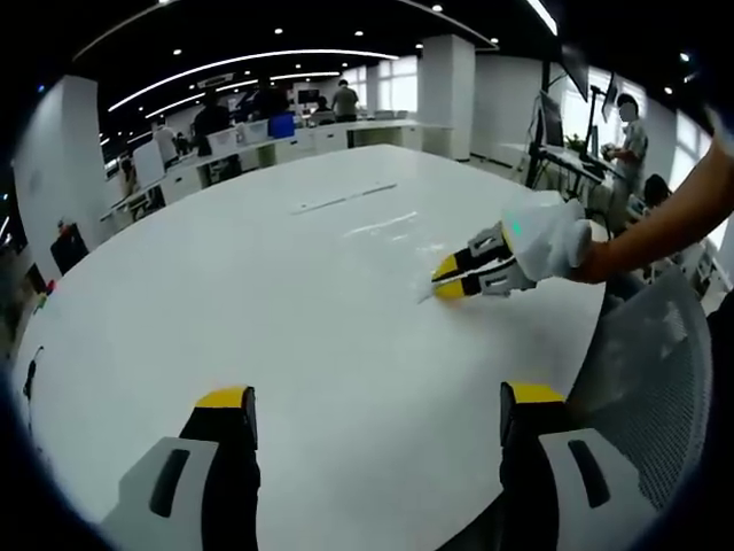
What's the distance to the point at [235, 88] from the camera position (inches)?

around 141.3 inches

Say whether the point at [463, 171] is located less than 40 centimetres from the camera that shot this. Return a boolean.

false

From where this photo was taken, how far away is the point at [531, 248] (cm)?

around 16.3 centimetres

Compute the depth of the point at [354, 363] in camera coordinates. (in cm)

around 24.1 centimetres

